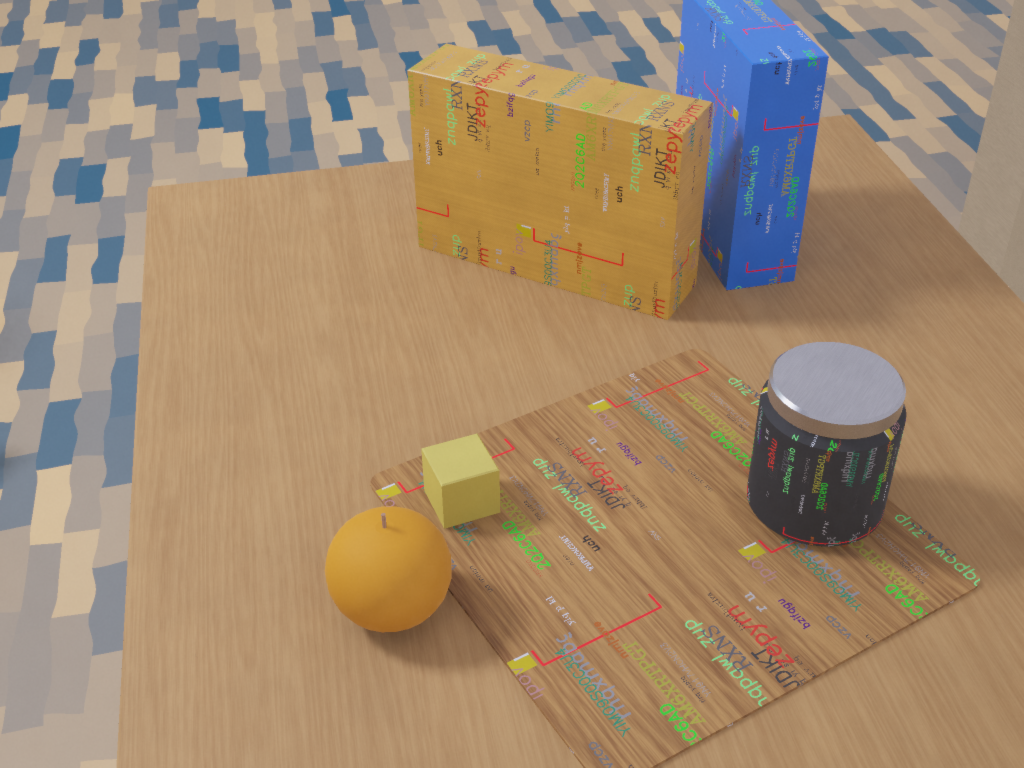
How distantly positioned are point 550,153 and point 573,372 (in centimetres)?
17.2

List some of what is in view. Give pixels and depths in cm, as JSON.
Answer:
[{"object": "box", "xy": [560, 176], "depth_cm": 98.0}, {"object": "cube", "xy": [461, 480], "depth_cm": 80.1}]

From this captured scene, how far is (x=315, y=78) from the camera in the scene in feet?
10.473

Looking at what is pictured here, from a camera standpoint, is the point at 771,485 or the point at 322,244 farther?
the point at 322,244

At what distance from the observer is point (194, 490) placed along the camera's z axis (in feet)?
2.809

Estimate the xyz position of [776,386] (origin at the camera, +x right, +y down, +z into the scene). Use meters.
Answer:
(0.161, 0.002, 0.766)

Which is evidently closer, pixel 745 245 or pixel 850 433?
pixel 850 433

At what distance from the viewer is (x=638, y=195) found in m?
0.954

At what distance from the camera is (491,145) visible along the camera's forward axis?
99.7 centimetres

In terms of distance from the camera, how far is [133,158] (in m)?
2.864

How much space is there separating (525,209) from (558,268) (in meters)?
0.056

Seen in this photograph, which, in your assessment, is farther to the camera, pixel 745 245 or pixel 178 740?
pixel 745 245

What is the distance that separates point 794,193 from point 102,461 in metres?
1.405

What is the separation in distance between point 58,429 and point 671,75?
71.09 inches

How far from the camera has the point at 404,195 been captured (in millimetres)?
1171

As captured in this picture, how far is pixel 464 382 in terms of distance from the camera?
947 millimetres

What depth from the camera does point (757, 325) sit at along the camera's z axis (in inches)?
39.44

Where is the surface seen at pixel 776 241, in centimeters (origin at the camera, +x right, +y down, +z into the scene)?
(21.5, -11.6, 102.1)
